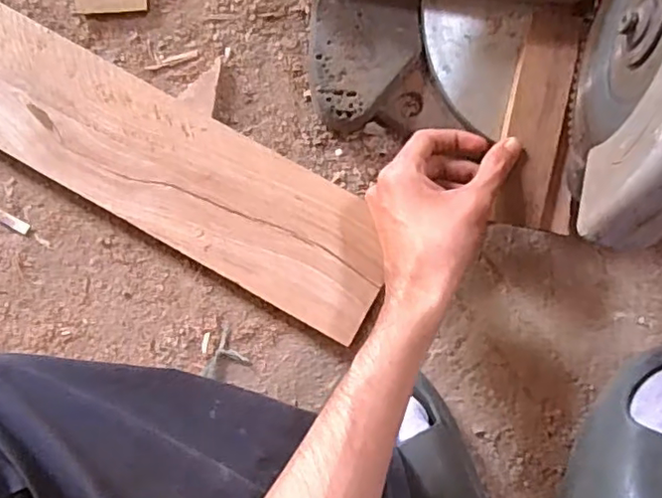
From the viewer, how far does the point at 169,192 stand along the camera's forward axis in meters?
0.486

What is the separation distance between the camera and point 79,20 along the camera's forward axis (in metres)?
0.491

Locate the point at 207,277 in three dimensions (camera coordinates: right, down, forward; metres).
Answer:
(-0.107, 0.025, 0.503)

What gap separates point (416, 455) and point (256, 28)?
360 mm

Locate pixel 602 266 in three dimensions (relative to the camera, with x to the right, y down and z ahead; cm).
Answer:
(21.2, 1.4, 50.3)

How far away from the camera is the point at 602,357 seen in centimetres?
50.7

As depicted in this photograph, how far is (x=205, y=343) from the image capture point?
50.3 cm

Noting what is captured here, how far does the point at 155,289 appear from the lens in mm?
508

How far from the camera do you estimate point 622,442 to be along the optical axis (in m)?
0.468

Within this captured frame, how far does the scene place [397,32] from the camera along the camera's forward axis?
1.474 ft

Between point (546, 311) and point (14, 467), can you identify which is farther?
point (546, 311)

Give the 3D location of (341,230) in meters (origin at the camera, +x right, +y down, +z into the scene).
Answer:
(0.006, -0.015, 0.485)

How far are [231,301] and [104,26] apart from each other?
10.15 inches

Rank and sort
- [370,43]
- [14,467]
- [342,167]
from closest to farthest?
[14,467], [370,43], [342,167]

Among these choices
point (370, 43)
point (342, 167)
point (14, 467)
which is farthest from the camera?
point (342, 167)

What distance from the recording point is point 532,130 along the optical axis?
1.454ft

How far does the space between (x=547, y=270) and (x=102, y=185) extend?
14.60 inches

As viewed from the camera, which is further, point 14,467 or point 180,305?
point 180,305

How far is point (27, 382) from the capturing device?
349mm

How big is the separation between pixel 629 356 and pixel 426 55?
0.286 m

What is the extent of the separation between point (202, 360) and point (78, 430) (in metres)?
0.167

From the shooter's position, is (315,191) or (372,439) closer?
(372,439)

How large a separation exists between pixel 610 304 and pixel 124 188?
15.94 inches
